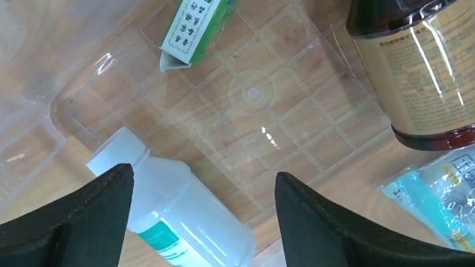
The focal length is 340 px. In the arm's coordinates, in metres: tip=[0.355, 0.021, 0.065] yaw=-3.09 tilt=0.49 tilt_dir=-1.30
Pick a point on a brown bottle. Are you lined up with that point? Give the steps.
Brown bottle: at (413, 17)
Spot straight below the gripper: (214, 129)
Gap right in the image ~ 0.075 m
Gap up in the image ~ 0.067 m
Image right, in the arm's axes = (cos(yaw), sin(yaw)) = (cos(-3.09), sin(-3.09)) = (-0.999, -0.052)
Image up, in the arm's axes = (-sin(yaw), cos(yaw)) = (0.052, -0.999)
Move = gap right * image right + gap up * image up = 0.075 * (-0.999, -0.052) + 0.067 * (0.052, -0.999) = (-0.071, -0.071) m
Target = tip + move = (0.355, 0.021) + (-0.071, -0.071) = (0.284, -0.050) m
Distance to move = sqrt((-0.071)**2 + (-0.071)**2) = 0.100 m
Lined up (within 0.02 m)? 0.100 >= 0.02, so no
